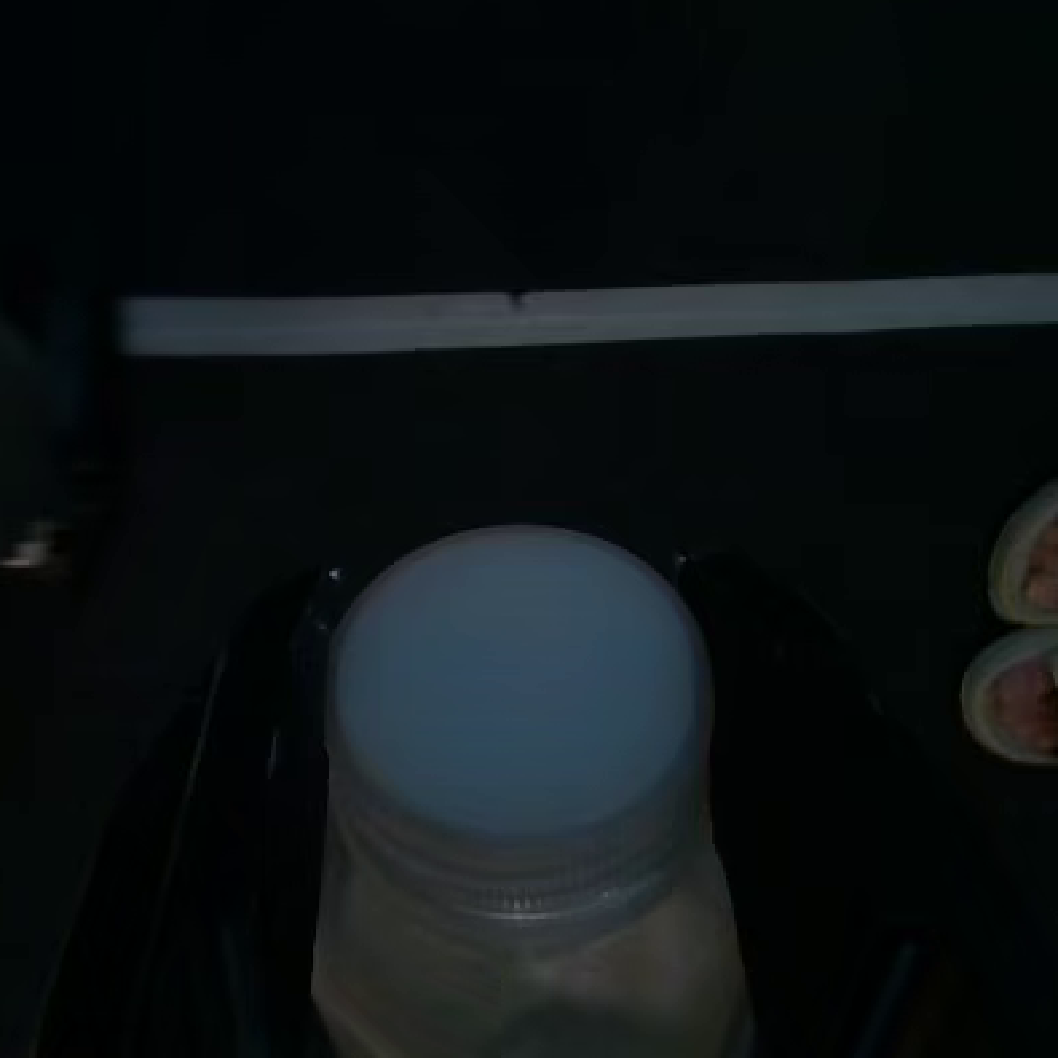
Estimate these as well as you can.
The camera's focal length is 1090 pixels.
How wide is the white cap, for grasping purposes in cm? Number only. 2.9
